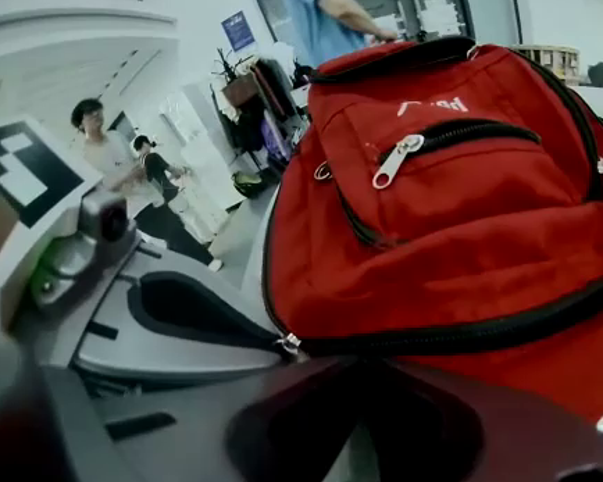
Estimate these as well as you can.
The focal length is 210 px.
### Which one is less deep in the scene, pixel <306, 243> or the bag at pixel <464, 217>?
The bag at pixel <464, 217>, by the look of it.

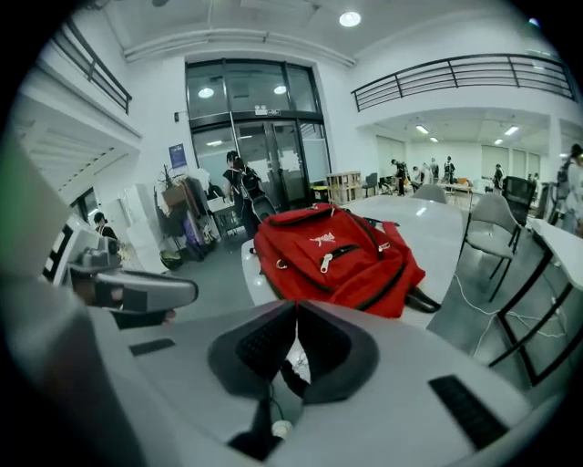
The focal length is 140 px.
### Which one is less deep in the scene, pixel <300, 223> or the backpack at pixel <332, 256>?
The backpack at pixel <332, 256>, by the look of it.

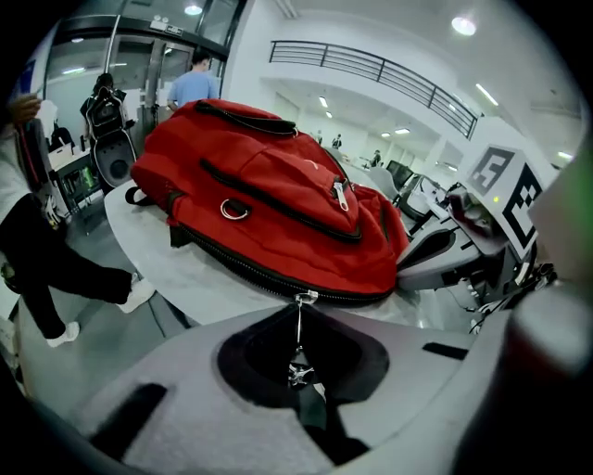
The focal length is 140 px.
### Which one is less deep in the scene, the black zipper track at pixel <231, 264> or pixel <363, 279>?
The black zipper track at pixel <231, 264>, by the look of it.

